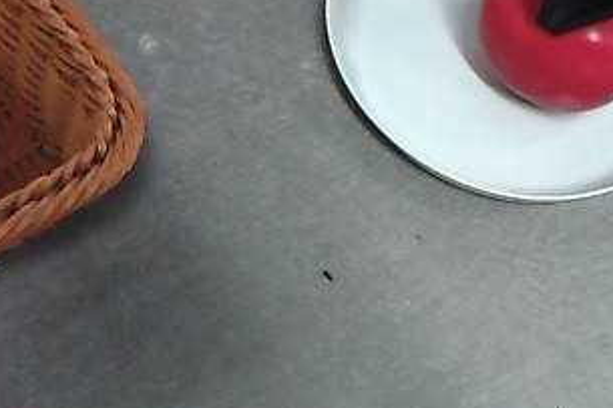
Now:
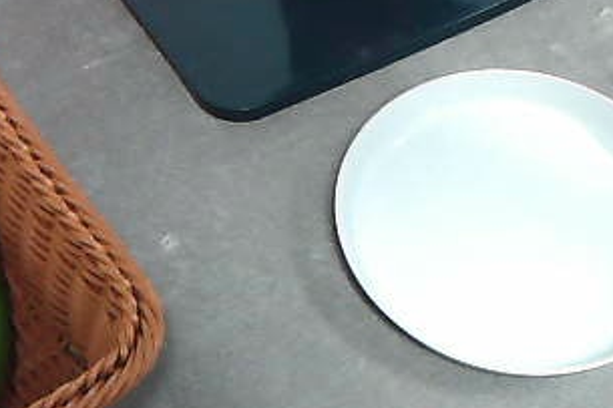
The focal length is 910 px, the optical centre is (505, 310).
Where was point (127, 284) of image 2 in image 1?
[103, 75]
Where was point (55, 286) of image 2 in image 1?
[26, 78]
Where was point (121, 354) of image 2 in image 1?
[99, 150]
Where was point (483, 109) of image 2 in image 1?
out of view
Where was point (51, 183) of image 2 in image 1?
out of view
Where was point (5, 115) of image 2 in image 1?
out of view
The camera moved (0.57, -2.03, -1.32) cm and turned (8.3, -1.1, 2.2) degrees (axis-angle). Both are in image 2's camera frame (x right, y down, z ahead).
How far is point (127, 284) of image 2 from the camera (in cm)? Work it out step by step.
In image 1: (103, 75)
Lens distortion: small
Corrected for the turn = (103, 75) rotated by (-8.3, 1.1, -2.2) degrees = (127, 227)
Disparity in y = 227 - 284 = -57 px
Pixels from centre = 227 - 310 = -83 px
Depth = (focal length * move down - pixels from centre * move ahead) / disparity = (910 * (-2.03) - (-83) * (-1.32)) / (-57) = (-1847.3 - 109.56) / (-57) = -1956.86 / (-57) = 34.3 cm
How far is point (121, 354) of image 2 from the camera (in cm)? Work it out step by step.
In image 1: (99, 150)
Lens distortion: small
Corrected for the turn = (99, 150) rotated by (-8.3, 1.1, -2.2) degrees = (122, 299)
Disparity in y = 299 - 354 = -55 px
Pixels from centre = 299 - 310 = -11 px
Depth = (focal length * move down - pixels from centre * move ahead) / disparity = (910 * (-2.03) - (-11) * (-1.32)) / (-55) = (-1847.3 - 14.52) / (-55) = -1861.82 / (-55) = 33.9 cm
